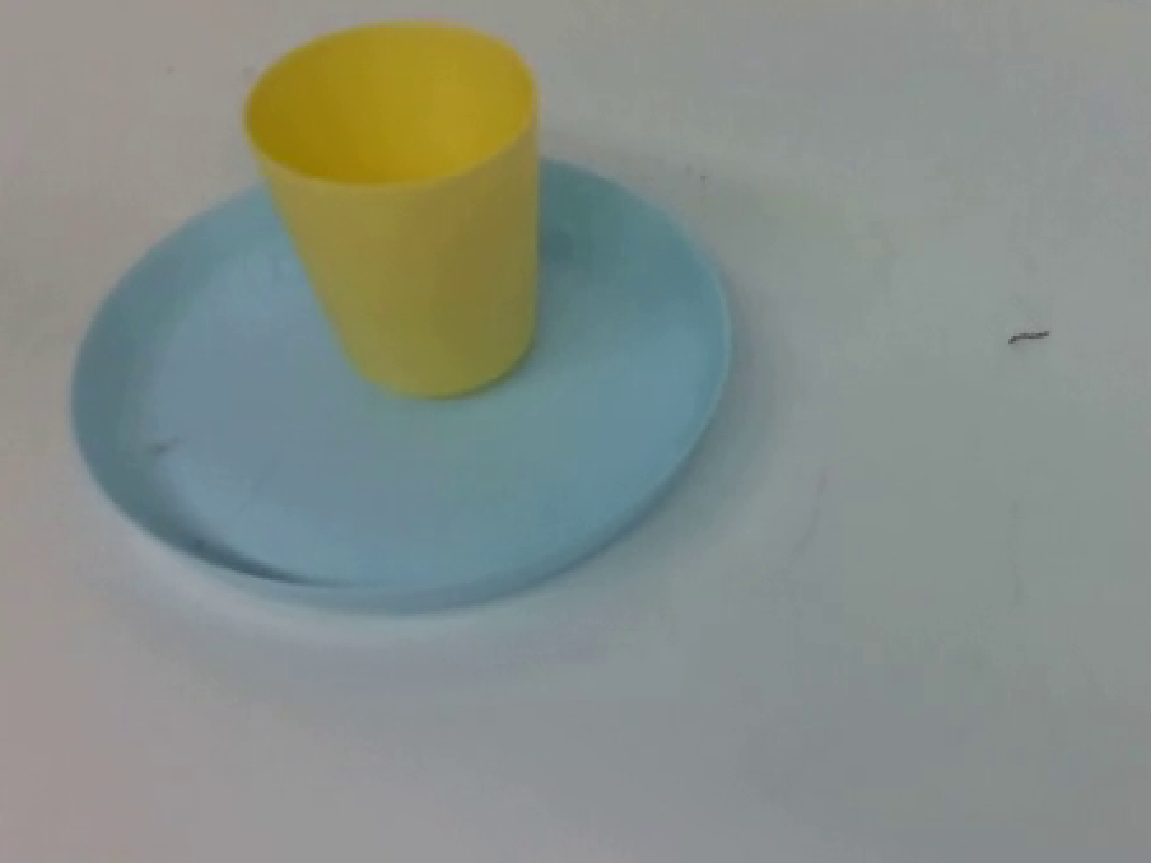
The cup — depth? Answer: 38.7 cm
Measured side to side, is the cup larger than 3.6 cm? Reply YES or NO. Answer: YES
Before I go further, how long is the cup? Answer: 10.1 cm
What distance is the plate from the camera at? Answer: 44.0 cm
